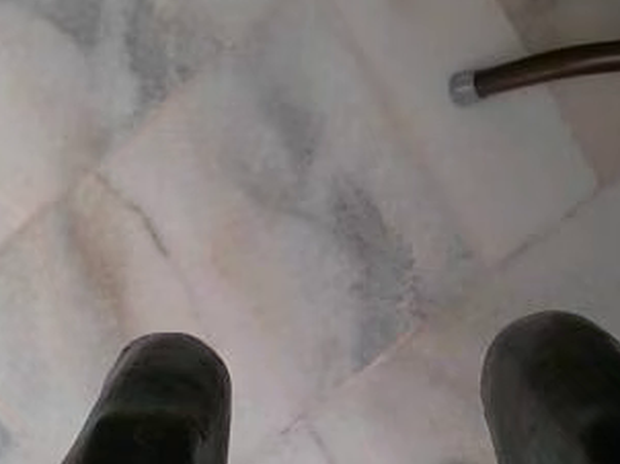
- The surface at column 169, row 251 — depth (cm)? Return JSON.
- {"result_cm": 69.0}
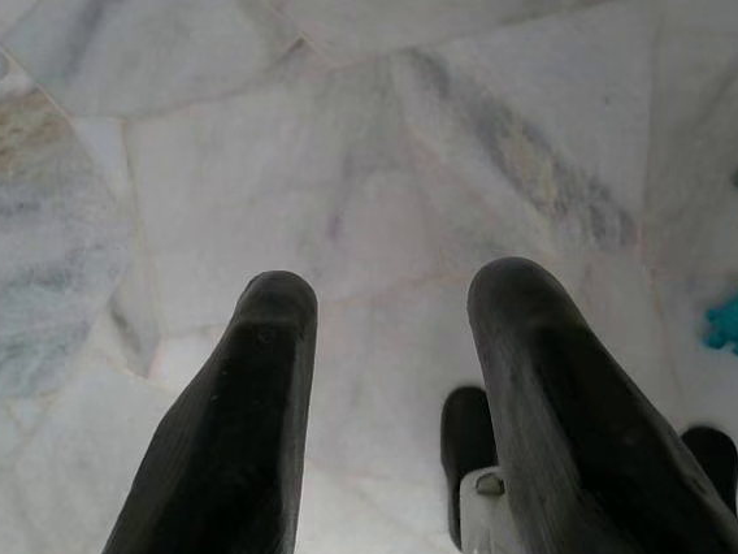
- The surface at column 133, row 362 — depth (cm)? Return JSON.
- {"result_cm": 68.0}
